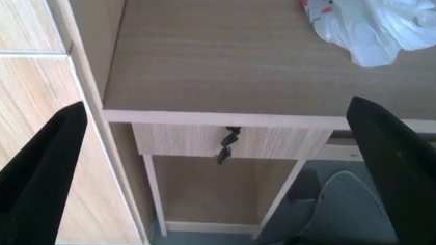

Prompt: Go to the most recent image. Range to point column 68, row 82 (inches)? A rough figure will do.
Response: 14 inches

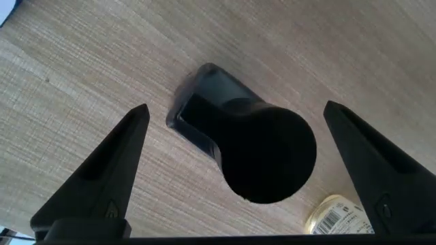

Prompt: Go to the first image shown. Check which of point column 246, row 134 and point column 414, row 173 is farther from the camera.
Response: point column 246, row 134

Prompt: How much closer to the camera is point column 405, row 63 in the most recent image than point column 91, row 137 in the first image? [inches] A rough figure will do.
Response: 8 inches

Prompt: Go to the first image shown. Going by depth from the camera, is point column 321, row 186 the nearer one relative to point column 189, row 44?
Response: no

